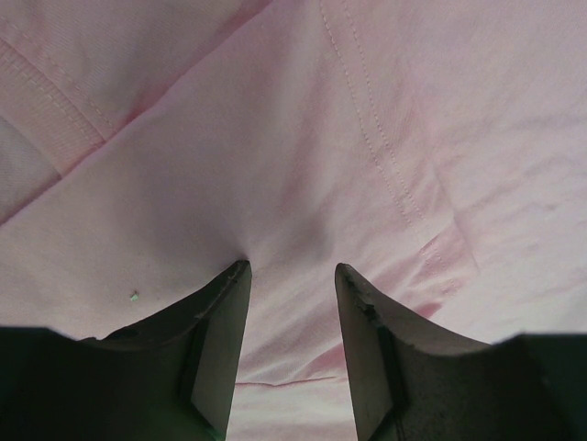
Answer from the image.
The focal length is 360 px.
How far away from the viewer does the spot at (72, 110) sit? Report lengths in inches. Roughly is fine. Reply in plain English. Seen from the camera, the spot at (72, 110) lies at a depth of 4 in.
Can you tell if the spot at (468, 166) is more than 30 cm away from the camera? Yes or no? no
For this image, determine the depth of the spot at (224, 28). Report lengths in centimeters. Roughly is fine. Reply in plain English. The spot at (224, 28) sits 10 cm from the camera.
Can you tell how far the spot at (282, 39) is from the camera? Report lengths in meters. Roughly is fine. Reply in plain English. Relative to the camera, the spot at (282, 39) sits at a depth of 0.11 m.
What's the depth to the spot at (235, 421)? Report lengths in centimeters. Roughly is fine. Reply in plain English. The depth of the spot at (235, 421) is 21 cm.
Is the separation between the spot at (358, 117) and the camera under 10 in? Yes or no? yes
